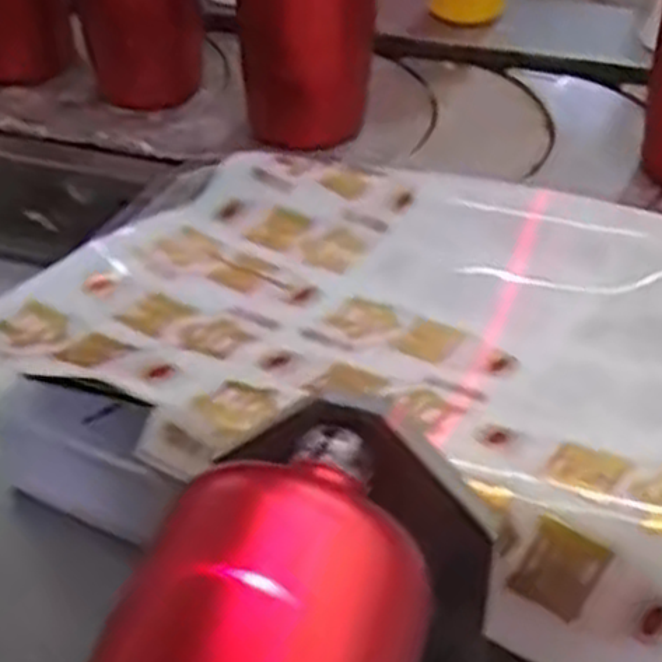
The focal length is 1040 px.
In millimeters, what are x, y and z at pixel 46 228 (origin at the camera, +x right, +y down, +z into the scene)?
(-180, -65, 651)

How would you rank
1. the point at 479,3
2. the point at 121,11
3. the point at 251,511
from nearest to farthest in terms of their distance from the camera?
the point at 251,511
the point at 121,11
the point at 479,3

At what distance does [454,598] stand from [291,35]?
0.361 metres

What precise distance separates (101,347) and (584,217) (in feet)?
0.807

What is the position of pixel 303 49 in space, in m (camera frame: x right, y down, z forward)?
(-0.016, -0.163, 0.596)

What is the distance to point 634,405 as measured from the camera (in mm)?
416

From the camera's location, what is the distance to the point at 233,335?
45.2 centimetres

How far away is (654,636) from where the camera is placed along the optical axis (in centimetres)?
36.0

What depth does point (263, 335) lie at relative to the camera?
1.495 feet

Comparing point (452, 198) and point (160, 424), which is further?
point (452, 198)

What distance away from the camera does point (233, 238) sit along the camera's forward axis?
1.729 ft

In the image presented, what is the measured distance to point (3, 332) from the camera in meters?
0.431

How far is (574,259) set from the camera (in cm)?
50.2

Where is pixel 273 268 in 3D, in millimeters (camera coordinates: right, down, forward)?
(-28, -31, 511)

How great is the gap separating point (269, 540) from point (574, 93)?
0.473 meters

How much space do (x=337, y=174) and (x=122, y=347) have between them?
17.6cm

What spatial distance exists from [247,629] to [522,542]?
13.1cm

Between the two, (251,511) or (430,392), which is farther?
(430,392)

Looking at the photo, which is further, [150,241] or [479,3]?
[479,3]

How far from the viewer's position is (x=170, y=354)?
432 millimetres

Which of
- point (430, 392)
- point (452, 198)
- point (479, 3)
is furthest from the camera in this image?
point (479, 3)

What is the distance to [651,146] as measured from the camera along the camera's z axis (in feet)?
1.938

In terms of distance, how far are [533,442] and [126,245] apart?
22.2 centimetres
